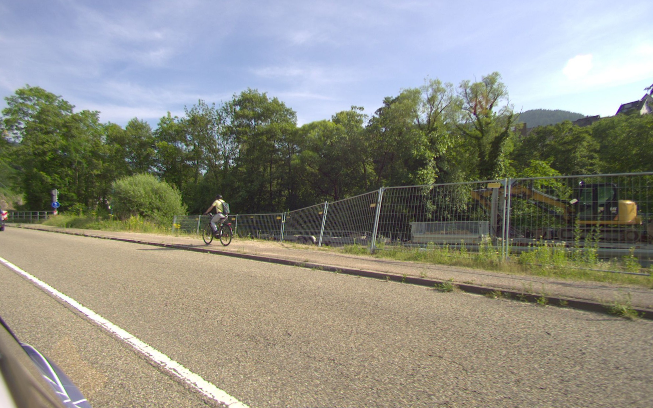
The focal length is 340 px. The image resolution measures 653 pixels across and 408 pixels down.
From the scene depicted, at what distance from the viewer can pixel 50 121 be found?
129ft

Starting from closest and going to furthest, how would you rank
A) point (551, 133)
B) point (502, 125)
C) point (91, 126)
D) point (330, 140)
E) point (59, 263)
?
point (59, 263)
point (502, 125)
point (330, 140)
point (91, 126)
point (551, 133)

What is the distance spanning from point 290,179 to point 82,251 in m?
21.5

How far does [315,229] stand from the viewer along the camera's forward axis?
28426mm

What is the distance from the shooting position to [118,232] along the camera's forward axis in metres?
19.7

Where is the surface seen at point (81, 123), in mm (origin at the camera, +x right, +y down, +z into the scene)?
(-28822, -9280, 40716)

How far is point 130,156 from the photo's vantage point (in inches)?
1541

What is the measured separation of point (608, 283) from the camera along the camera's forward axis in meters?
5.77

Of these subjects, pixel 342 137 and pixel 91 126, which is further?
pixel 91 126

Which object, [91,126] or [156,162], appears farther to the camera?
[91,126]

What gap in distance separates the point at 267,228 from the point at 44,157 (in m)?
28.8

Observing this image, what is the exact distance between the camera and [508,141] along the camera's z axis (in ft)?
77.9

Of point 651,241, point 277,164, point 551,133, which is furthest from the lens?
point 551,133

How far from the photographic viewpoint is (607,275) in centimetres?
591

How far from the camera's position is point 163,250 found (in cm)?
1189

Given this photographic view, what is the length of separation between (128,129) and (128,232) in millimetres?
24305

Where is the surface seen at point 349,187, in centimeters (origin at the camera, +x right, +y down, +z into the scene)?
(264, -145, 3257)

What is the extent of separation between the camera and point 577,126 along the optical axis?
54.0 meters

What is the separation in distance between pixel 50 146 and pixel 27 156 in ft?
15.7

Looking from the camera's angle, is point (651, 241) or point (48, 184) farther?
point (48, 184)

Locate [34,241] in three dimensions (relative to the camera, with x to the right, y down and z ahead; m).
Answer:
(-13.98, 1.83, 16.54)

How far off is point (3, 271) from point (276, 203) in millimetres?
24923

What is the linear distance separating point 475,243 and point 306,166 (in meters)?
17.3
